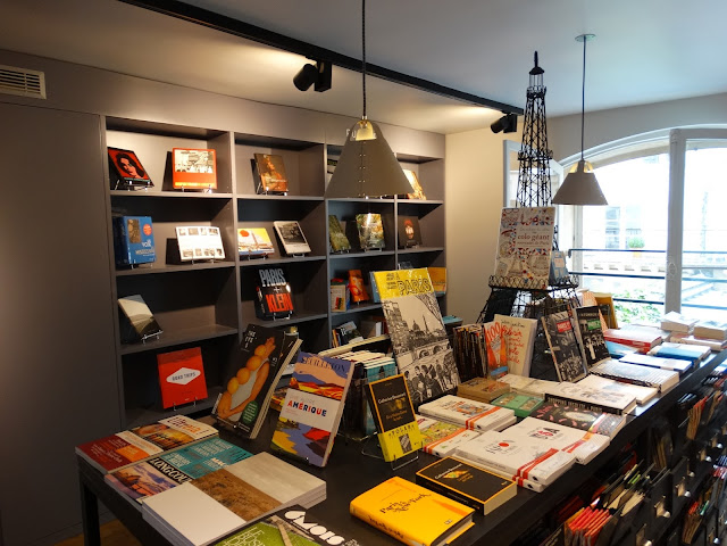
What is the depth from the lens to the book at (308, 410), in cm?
135.9
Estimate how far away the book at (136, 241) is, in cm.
292.4
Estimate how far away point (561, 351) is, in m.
1.93
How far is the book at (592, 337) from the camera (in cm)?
210.7
